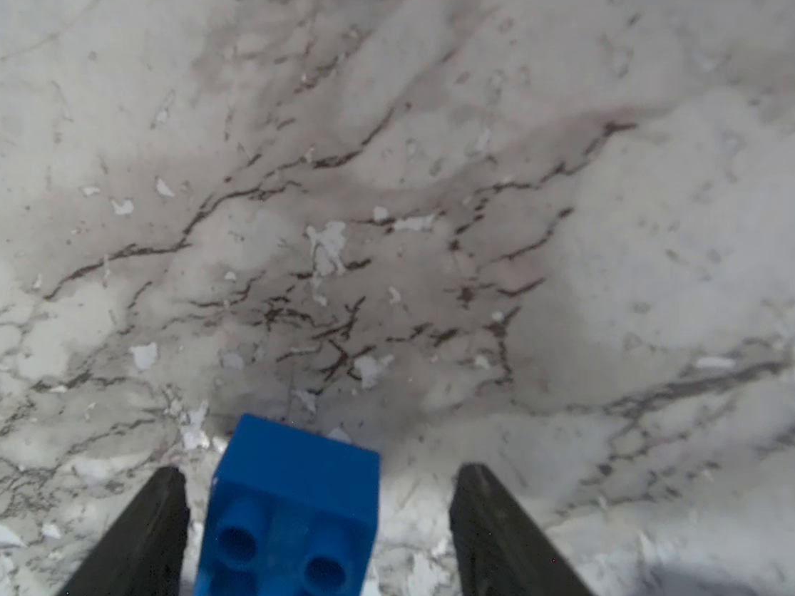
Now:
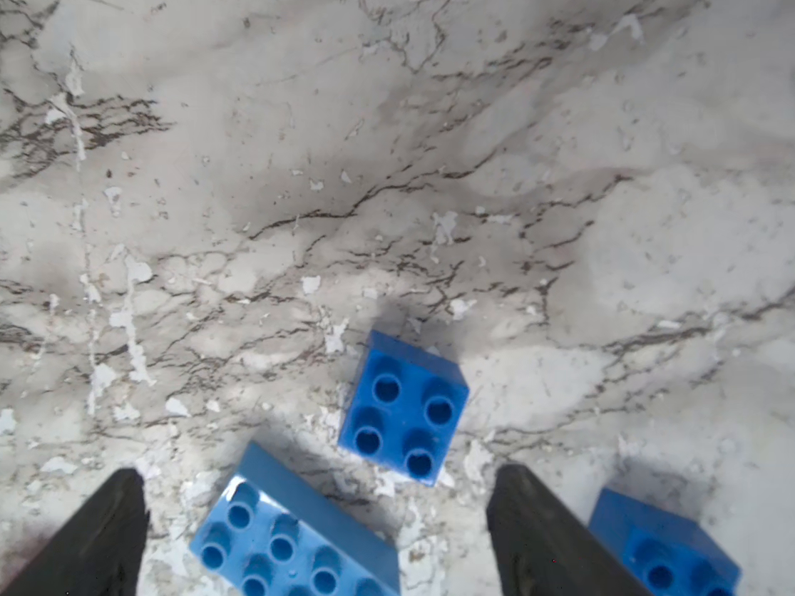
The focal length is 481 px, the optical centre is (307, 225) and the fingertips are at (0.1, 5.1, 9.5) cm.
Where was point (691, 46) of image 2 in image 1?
out of view
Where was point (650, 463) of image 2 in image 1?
[695, 571]
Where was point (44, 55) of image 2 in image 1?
out of view
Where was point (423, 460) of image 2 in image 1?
out of view
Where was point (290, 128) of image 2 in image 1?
[66, 122]
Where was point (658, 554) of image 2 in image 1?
out of view
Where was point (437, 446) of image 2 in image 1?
out of view
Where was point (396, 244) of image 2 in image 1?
[257, 284]
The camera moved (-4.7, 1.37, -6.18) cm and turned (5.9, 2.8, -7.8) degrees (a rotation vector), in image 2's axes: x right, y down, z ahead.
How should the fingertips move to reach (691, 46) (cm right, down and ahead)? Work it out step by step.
In image 1: out of view, so can't triangulate
Depth ≈ 14.4 cm
Right of the camera ≈ 11.5 cm
Down from the camera ≈ -5.0 cm
Offset = (right, down, depth) - fingertips = (11.5, -5.0, 14.4) - (0.1, 5.1, 9.5) = (11.4, -10.1, 4.9) cm
Between the fingers? no
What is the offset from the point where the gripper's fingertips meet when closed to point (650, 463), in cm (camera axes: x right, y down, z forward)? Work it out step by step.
In image 1: (695, 571)
Lens distortion: small
Corrected for the turn = (695, 571) rotated by (-5.9, -2.8, 7.8) degrees = (634, 690)
Disparity in y = 690 - 463 = 227 px
Pixels from centre = 690 - 225 = 465 px
Depth = (focal length * move down - pixels from centre * move ahead) / disparity = (481 * 1.37 - 465 * (-6.18)) / 227 = (658.97 - (-2873.7)) / 227 = 3532.67 / 227 = 15.6 cm
Right of the camera ≈ 11.2 cm
Down from the camera ≈ 7.2 cm
Offset = (right, down, depth) - fingertips = (11.2, 7.2, 15.6) - (0.1, 5.1, 9.5) = (11.1, 2.1, 6.1) cm
Between the fingers? no
